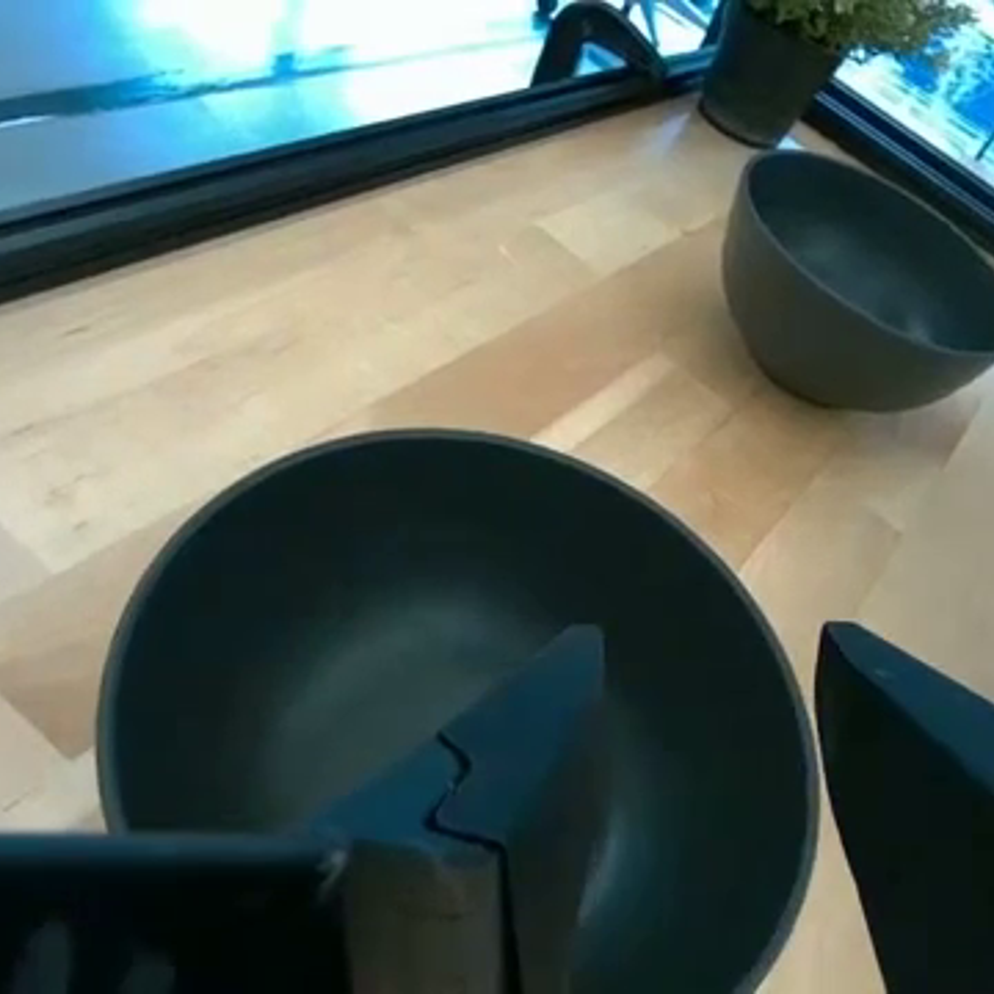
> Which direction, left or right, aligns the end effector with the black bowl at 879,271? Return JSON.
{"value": "right"}
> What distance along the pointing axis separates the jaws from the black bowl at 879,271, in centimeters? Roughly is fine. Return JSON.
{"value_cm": 41}
